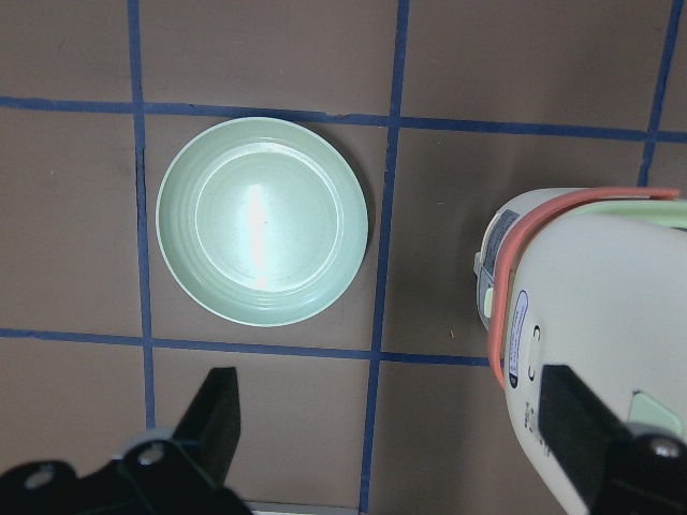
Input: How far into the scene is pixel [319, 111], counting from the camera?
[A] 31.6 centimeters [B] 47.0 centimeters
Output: [B] 47.0 centimeters
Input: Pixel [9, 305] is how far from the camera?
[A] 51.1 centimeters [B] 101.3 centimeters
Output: [A] 51.1 centimeters
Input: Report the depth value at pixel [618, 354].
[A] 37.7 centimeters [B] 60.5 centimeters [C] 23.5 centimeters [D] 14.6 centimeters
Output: [C] 23.5 centimeters
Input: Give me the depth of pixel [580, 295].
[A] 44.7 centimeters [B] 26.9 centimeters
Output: [B] 26.9 centimeters
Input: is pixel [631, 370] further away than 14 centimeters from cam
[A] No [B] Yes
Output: [B] Yes
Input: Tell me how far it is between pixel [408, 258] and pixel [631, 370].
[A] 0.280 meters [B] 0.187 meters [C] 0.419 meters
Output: [A] 0.280 meters
